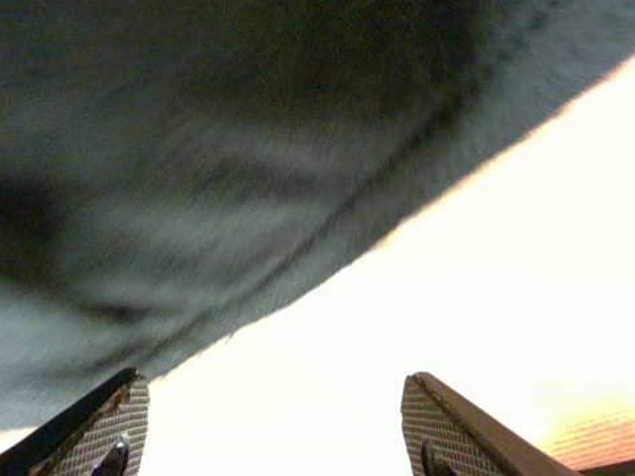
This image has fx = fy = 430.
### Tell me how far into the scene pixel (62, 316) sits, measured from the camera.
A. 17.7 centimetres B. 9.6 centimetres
B.

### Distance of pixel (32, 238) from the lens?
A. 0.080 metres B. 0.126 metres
A.

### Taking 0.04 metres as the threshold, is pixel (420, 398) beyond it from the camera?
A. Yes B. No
A.

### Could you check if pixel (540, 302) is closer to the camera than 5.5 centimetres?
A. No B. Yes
A.

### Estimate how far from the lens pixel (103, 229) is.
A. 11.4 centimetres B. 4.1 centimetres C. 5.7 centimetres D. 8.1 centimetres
D.

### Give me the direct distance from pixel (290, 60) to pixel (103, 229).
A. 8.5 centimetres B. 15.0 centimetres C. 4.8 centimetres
C.

